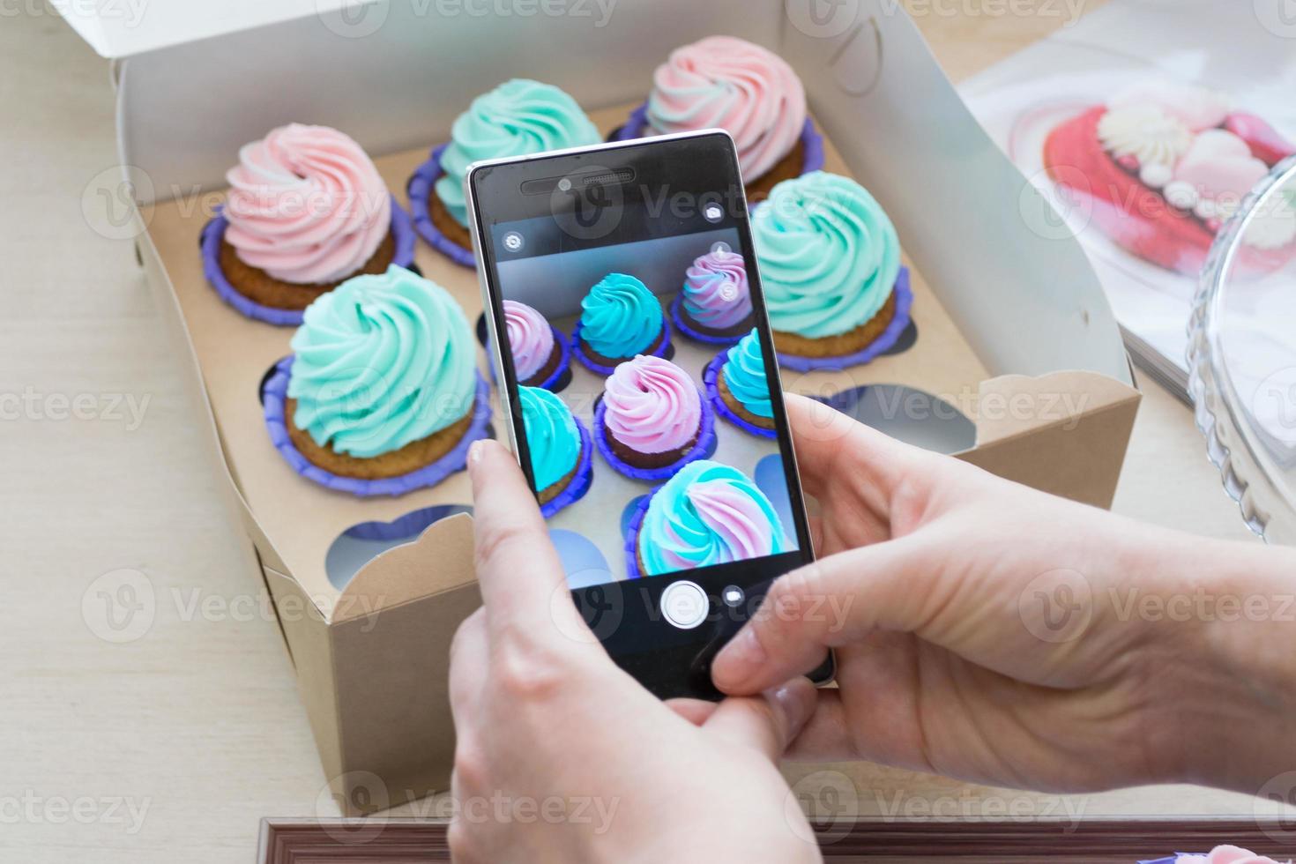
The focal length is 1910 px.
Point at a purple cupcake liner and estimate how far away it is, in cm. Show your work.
Pixel: (355, 483)
Endpoints: (270, 432), (466, 458)
Size in pixels = sqrt((466 - 270)**2 + (458 - 432)**2) = 198 px
Physical size ~ 6.1 cm
Distance = focal length * physical size / size in pixels = 1910 * 6.1 / 198 = 58.8 cm
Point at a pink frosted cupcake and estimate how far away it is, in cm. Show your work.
Pixel: (301, 224)
Endpoints: (212, 286), (376, 170)
Size in pixels = sqrt((376 - 212)**2 + (286 - 170)**2) = 201 px
Physical size ~ 6.5 cm
Distance = focal length * physical size / size in pixels = 1910 * 6.5 / 201 = 61.8 cm
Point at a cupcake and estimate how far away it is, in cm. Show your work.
Pixel: (380, 386)
Endpoints: (333, 485), (429, 283)
Size in pixels = sqrt((429 - 333)**2 + (485 - 283)**2) = 224 px
Physical size ~ 6.9 cm
Distance = focal length * physical size / size in pixels = 1910 * 6.9 / 224 = 58.8 cm
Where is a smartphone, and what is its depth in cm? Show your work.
Pixel: (640, 390)
Endpoints: (590, 149), (711, 697)
Size in pixels = sqrt((711 - 590)**2 + (697 - 149)**2) = 561 px
Physical size ~ 14.5 cm
Distance = focal length * physical size / size in pixels = 1910 * 14.5 / 561 = 49.4 cm
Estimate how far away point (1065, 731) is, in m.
0.47
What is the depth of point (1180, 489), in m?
0.60
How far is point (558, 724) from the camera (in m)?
0.42
